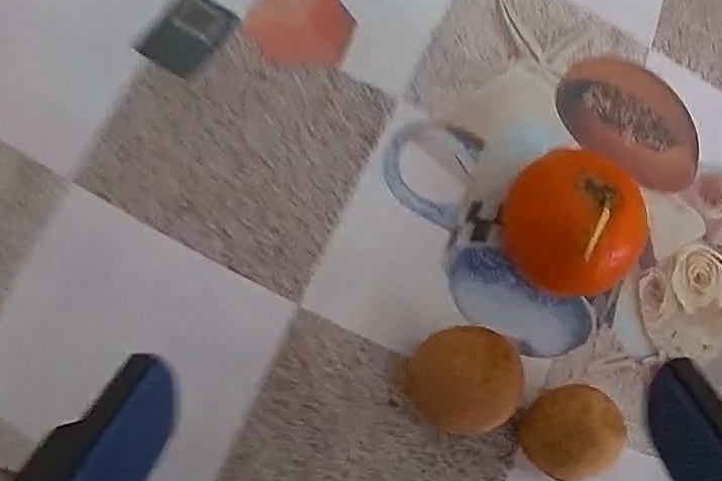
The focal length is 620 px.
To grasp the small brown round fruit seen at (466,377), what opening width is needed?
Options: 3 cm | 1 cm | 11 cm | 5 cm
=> 3 cm
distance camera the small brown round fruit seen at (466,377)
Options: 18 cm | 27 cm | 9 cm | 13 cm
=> 13 cm
